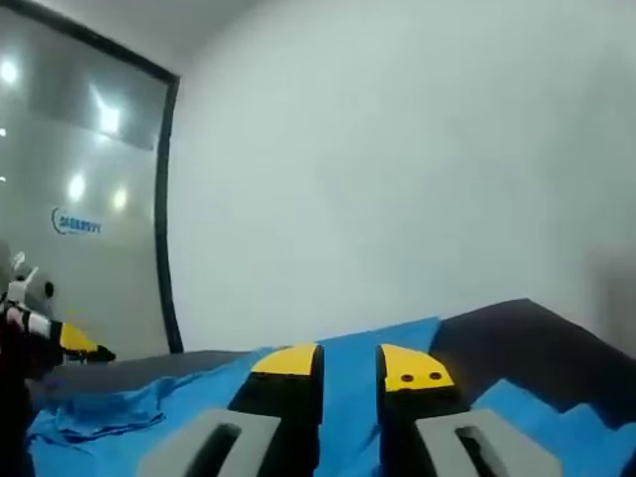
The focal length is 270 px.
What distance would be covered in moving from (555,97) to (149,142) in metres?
1.693

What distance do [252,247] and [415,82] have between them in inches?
27.36

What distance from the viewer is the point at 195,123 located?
1.141 metres

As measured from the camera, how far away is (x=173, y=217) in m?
1.142

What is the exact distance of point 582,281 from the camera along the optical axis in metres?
0.391

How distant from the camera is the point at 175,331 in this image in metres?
1.066

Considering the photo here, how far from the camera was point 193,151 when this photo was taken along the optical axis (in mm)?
1114

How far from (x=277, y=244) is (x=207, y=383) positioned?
0.473 meters

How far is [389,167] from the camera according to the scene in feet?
2.133

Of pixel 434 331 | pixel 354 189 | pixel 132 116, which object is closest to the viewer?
pixel 434 331

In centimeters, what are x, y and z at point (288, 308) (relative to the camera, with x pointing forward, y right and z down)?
(77.9, -8.7, 20.3)

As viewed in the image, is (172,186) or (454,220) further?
(172,186)

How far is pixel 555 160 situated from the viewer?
16.94 inches

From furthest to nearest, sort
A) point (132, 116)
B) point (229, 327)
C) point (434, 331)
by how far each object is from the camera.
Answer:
point (132, 116) → point (229, 327) → point (434, 331)

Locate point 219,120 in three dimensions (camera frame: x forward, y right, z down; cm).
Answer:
(103.7, -43.4, -48.7)

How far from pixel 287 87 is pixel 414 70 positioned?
44.8 cm

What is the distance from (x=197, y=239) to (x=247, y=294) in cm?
34.7

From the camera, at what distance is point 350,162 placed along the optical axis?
0.707m

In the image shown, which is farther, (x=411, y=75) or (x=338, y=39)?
(x=338, y=39)

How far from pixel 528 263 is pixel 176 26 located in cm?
194.3

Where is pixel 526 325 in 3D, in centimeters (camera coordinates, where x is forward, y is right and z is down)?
(28.1, 27.9, 12.7)

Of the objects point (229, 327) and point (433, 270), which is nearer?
point (433, 270)

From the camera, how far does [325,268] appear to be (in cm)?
72.8
